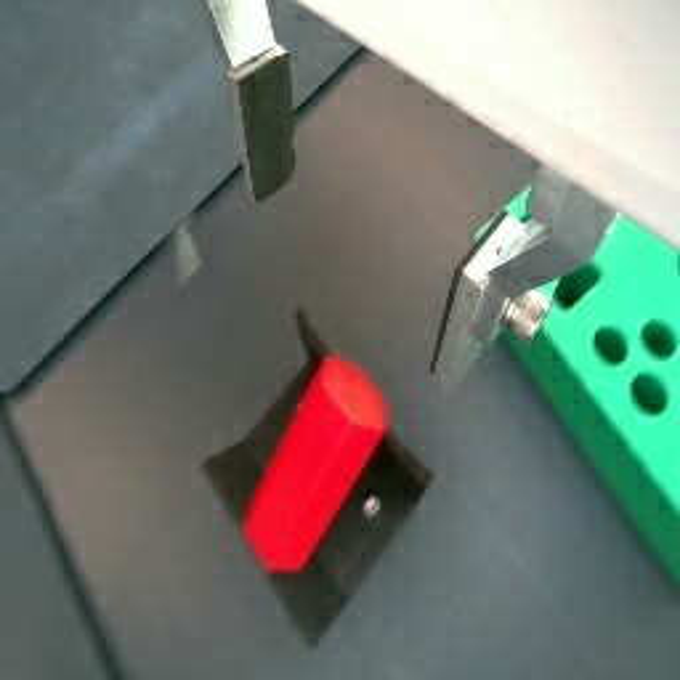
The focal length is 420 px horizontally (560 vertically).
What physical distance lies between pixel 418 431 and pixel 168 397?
210 millimetres

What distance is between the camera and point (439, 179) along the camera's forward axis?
39.2 centimetres

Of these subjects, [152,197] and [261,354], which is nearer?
[261,354]

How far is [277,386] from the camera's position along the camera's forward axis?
34.8cm

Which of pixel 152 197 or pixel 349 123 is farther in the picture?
pixel 349 123

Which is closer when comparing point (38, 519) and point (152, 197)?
point (38, 519)

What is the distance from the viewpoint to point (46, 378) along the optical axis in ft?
1.219

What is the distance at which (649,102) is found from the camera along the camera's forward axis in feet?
0.206

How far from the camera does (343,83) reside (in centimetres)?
43.8

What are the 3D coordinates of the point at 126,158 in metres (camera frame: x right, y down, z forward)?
(-0.186, -0.123, 0.372)

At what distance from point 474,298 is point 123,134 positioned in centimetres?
36.1

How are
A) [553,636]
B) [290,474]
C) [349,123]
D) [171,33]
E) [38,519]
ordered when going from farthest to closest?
1. [349,123]
2. [171,33]
3. [38,519]
4. [553,636]
5. [290,474]

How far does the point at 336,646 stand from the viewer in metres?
0.287

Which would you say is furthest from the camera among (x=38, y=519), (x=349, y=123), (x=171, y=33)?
(x=349, y=123)

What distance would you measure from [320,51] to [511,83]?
0.401 metres

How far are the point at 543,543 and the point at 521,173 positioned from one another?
0.245m

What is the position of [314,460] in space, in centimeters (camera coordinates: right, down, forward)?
(-1.0, 5.3, 24.2)

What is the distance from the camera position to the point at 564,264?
0.101 m

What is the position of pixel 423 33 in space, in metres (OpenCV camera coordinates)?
(0.019, -0.047, 0.084)

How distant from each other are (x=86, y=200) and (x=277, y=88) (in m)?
0.299

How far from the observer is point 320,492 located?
246 millimetres

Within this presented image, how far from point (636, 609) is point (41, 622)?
16.08 inches

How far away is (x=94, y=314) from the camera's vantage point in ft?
1.266
